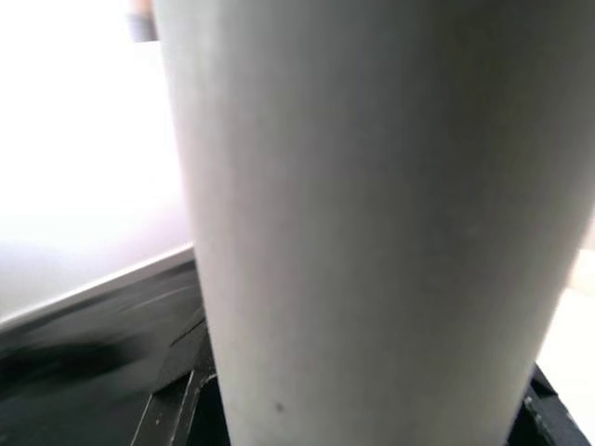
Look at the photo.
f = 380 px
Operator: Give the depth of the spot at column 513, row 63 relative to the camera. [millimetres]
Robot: 38 mm.
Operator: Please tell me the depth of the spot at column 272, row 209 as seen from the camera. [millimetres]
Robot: 47 mm.
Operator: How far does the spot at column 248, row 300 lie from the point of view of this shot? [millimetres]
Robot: 55 mm.
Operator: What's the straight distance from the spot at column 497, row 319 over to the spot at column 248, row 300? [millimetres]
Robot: 34 mm.
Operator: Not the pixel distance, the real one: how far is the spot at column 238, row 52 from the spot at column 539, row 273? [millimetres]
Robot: 47 mm.
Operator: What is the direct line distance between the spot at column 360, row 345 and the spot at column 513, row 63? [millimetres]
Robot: 38 mm.
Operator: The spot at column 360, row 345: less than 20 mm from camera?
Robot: No.
